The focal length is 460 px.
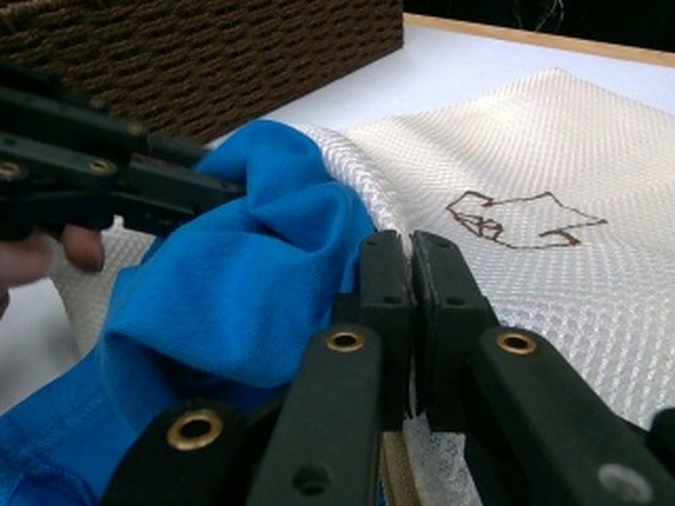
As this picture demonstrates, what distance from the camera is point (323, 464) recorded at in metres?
0.051

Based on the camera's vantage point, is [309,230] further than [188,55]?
No

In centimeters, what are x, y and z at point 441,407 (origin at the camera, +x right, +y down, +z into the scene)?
(1.8, 2.7, 8.0)

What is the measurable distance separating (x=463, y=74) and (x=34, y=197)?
14.22 inches

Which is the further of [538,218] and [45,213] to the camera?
[538,218]

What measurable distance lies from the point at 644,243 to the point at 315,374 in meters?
0.216

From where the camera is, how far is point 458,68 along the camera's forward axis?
1.344ft

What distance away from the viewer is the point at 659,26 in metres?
1.269

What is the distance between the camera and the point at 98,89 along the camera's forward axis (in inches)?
11.96

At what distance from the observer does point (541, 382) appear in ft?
0.200

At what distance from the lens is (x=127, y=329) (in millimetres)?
95

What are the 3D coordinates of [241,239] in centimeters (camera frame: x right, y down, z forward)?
(-2.5, -0.4, 12.0)

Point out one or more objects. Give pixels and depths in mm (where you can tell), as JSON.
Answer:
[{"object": "mesh bag", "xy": [604, 190]}, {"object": "blue cloth", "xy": [254, 262], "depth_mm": 113}]

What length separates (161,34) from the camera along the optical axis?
31.3 cm

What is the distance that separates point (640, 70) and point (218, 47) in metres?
0.336

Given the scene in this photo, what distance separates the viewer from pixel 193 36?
0.326 meters

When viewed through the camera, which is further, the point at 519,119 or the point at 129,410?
the point at 519,119

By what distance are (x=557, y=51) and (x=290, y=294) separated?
1.377 feet
